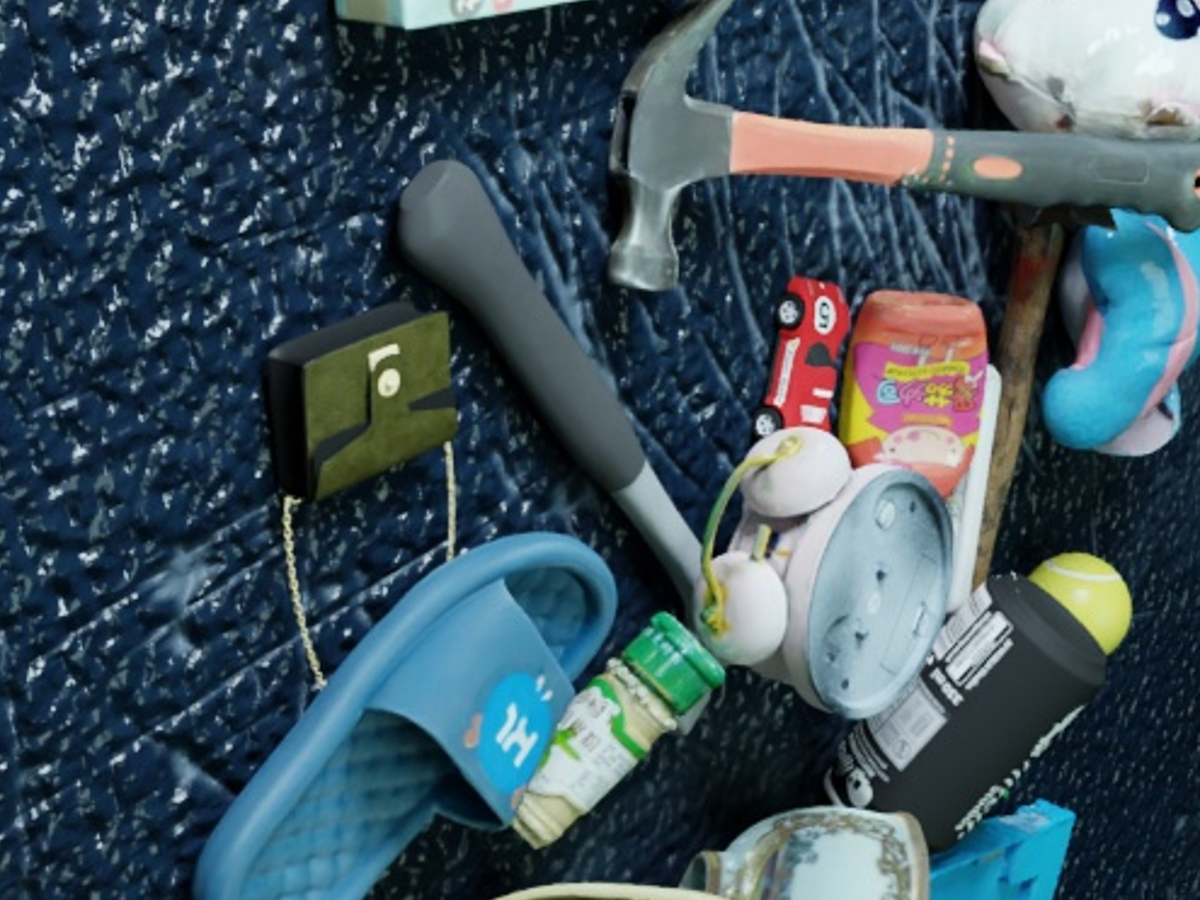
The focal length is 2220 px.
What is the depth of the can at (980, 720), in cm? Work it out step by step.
Edges: (1106, 561), (876, 811)
Actual size across the view ≈ 17.5 cm
Size in pixels = √((1106 − 876)² + (811 − 561)²) = 340 px
Depth = focal length × actual size ÷ size in pixels = 2220 × 17.5 ÷ 340 = 114.3 cm
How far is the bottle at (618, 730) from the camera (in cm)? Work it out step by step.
Edges: (513, 829), (702, 643)
Actual size across the view ≈ 11.3 cm
Size in pixels = √((702 − 513)² + (829 − 643)²) = 265 px
Depth = focal length × actual size ÷ size in pixels = 2220 × 11.3 ÷ 265 = 94.7 cm
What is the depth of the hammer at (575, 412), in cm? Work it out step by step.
Edges: (413, 177), (698, 608)
Actual size across the view ≈ 21.9 cm
Size in pixels = √((698 − 413)² + (608 − 177)²) = 517 px
Depth = focal length × actual size ÷ size in pixels = 2220 × 21.9 ÷ 517 = 94.0 cm
